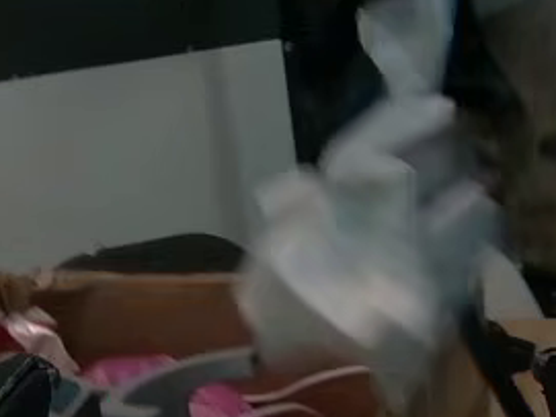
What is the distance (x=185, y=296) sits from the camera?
0.44m

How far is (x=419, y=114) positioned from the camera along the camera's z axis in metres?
0.12

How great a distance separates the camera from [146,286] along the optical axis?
45.4 centimetres

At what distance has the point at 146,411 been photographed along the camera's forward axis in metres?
0.28

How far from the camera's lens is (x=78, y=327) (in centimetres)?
47.7

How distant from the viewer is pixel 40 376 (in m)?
0.10

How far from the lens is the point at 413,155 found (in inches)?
4.76

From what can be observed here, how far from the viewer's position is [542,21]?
0.487 feet
